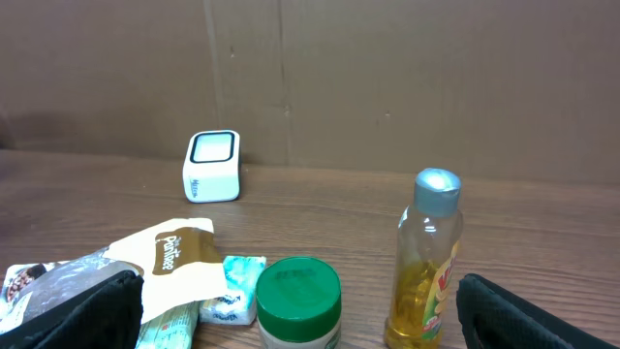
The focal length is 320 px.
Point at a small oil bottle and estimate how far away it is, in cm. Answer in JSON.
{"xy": [431, 219], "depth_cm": 22.1}
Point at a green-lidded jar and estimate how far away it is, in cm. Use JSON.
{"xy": [297, 285], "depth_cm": 23.5}
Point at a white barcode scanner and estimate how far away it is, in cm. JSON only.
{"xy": [211, 168], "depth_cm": 50.8}
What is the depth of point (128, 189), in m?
0.579
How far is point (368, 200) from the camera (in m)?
0.522
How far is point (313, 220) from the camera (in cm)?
47.1
